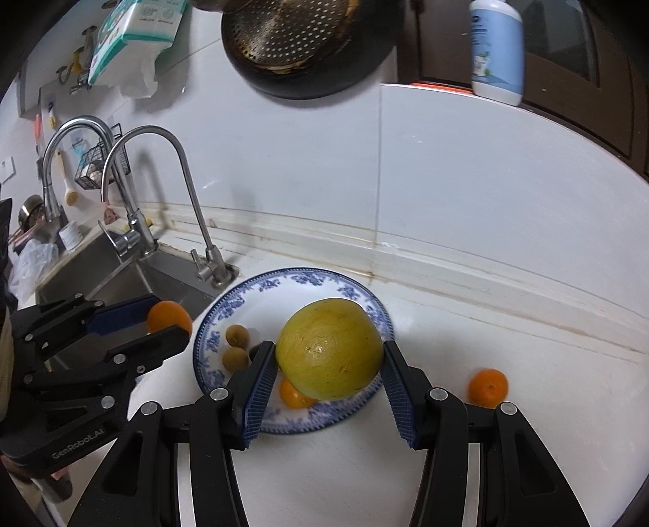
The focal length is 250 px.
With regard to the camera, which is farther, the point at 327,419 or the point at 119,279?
the point at 119,279

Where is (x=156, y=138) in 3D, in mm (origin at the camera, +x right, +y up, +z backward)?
(-360, 294, -369)

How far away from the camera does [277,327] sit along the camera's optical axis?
277mm

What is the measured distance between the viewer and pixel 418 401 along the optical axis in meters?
0.072

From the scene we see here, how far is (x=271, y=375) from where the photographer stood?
0.345 ft

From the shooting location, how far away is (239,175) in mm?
349

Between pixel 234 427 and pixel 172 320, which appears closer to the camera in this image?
pixel 234 427

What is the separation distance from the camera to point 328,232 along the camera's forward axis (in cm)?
34.7

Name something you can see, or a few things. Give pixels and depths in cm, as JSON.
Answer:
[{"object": "large yellow-green fruit", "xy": [329, 348], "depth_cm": 9.7}, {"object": "small orange", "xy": [488, 386], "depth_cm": 17.4}]

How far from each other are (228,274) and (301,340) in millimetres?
314

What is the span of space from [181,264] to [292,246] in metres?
0.229

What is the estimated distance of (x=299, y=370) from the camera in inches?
3.91

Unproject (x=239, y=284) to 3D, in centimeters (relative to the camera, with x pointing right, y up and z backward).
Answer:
(-11.8, -0.8, -32.0)

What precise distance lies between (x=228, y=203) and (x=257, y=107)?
0.608ft

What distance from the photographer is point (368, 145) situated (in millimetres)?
248

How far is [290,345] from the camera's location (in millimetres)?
103

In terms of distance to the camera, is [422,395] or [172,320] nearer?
[422,395]

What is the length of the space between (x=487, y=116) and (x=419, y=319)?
0.788ft
